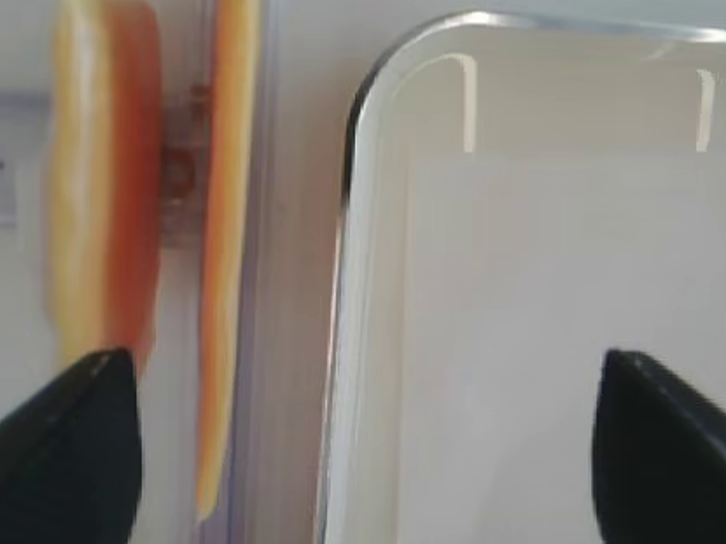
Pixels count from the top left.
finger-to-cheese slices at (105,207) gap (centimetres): 4.7
